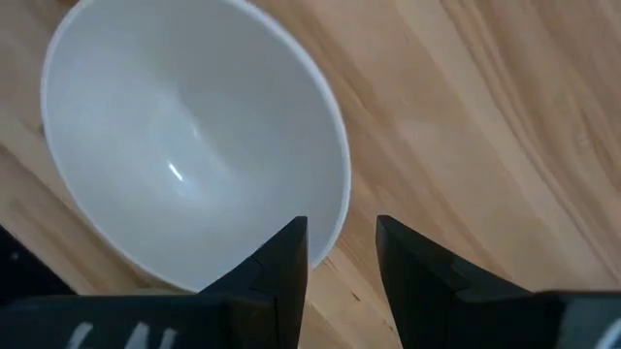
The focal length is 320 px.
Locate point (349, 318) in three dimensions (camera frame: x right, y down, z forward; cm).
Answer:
(2.8, 11.8, 25.9)

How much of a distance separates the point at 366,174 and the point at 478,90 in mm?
80

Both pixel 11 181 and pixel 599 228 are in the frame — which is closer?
pixel 599 228

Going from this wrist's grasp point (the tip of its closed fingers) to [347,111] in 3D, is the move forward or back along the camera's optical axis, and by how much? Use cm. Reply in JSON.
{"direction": "forward", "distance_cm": 8.3}

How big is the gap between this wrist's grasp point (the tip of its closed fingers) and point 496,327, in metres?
0.065

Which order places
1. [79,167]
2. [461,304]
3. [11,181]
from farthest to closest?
[11,181], [79,167], [461,304]

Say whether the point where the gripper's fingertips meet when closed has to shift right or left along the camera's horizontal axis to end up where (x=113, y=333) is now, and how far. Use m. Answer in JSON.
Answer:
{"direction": "left", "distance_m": 0.035}

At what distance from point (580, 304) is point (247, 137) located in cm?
18.2

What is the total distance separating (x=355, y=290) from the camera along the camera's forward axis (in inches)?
9.67

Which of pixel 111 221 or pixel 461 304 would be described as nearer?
pixel 461 304

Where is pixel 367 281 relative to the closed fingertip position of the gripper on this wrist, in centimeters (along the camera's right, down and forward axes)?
(2.8, 6.3, 13.1)

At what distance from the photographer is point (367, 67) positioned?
0.179 m

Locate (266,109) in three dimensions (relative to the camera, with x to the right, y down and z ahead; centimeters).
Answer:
(-2.9, -3.9, 18.4)

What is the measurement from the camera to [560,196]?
18.3 cm

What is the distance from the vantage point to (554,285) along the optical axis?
0.675ft

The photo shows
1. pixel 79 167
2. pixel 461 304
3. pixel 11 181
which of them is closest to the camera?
pixel 461 304

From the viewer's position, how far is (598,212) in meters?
0.182

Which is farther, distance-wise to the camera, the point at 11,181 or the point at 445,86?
the point at 11,181

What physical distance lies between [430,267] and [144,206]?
0.167 m

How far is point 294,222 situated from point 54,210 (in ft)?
1.010

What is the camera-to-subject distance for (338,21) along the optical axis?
0.570ft

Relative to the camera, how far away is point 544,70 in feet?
0.526

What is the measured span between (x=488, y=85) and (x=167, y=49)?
170 mm

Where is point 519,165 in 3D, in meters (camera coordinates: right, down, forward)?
(0.118, -0.006, 0.182)

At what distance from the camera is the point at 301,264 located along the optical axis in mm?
84

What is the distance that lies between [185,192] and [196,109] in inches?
2.08

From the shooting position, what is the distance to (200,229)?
0.192 meters
